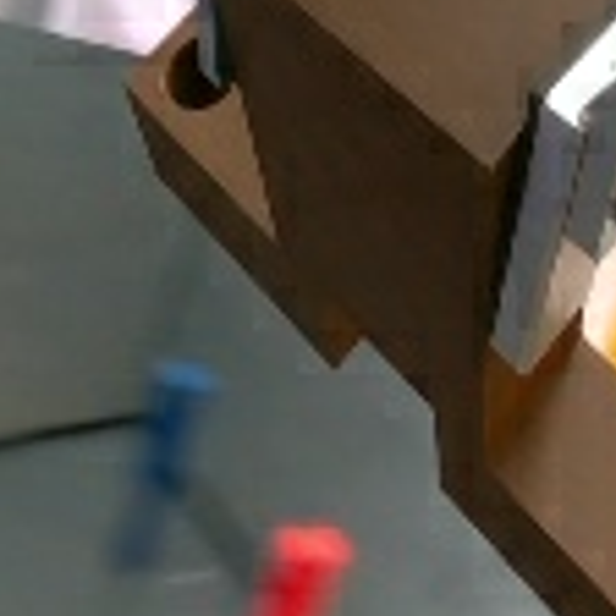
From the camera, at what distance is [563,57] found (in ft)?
0.390

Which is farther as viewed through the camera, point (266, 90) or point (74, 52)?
point (74, 52)

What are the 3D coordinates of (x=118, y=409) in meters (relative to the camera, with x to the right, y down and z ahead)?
(-0.132, 0.054, 0.602)

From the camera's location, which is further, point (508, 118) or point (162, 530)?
point (162, 530)

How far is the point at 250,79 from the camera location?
159 millimetres

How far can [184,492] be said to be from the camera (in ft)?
1.895

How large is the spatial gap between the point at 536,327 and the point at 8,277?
18.62 inches

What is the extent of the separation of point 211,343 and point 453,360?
484mm

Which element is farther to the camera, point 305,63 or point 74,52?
point 74,52

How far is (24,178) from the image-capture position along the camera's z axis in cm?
56.3

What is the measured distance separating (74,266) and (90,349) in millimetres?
43

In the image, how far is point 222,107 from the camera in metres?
0.222

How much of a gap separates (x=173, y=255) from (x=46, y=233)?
109mm

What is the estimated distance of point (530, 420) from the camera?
6.92 inches

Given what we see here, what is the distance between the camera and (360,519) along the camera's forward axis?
1.769 feet

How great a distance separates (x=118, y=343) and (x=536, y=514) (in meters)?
0.474

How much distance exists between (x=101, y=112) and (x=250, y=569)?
26.2 cm

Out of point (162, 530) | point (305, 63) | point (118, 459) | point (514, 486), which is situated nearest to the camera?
point (305, 63)

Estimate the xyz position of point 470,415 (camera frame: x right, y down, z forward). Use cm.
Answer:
(3.1, 1.5, 16.4)

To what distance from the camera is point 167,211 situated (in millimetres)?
652

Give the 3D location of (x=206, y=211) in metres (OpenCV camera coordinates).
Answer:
(-0.027, -0.019, 0.231)

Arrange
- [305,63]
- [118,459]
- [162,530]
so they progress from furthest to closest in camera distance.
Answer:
[118,459] > [162,530] > [305,63]

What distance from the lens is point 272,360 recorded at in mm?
609
